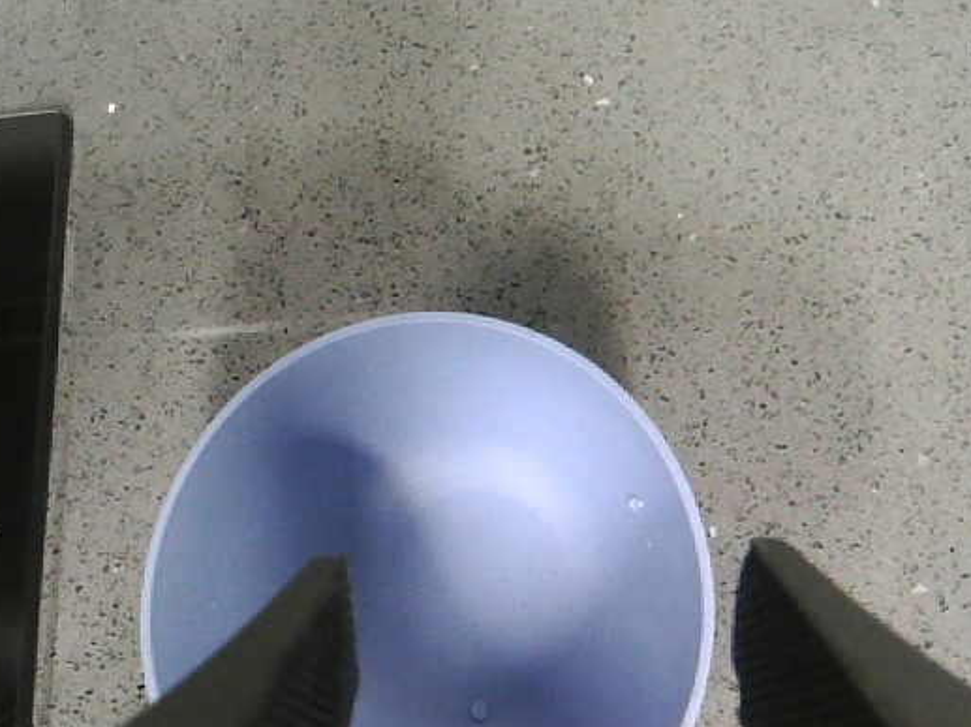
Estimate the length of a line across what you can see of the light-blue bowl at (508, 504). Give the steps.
True size ≈ 14.7 cm
Opposite edges: (147, 575), (710, 575)
Apparent size = 710 − 147 = 563 px
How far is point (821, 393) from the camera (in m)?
0.304
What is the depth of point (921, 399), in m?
0.300
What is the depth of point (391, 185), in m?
0.340
